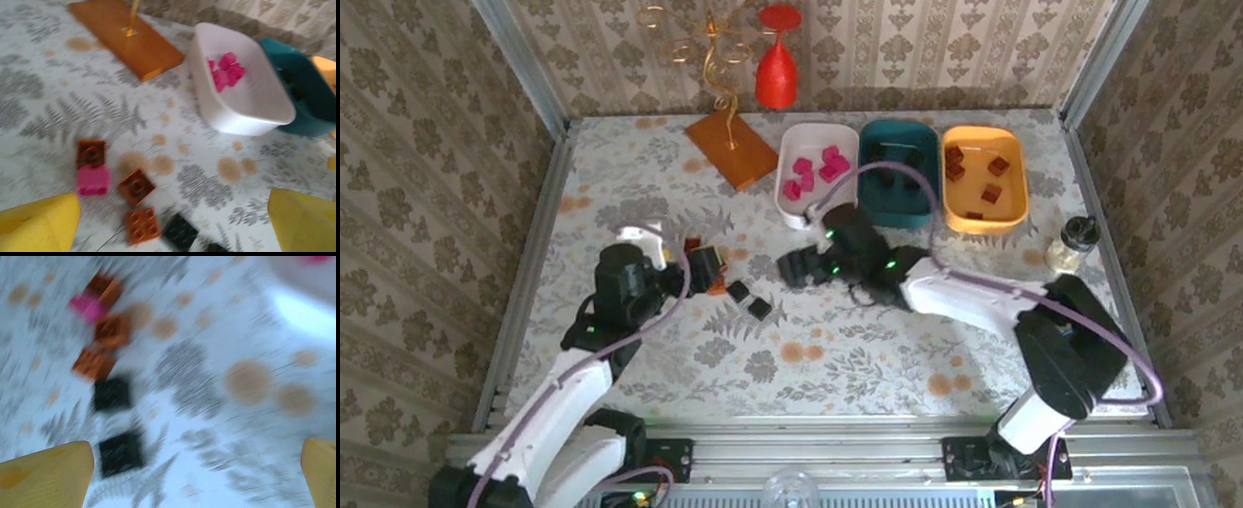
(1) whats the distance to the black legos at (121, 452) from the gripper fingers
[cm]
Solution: 13.0 cm
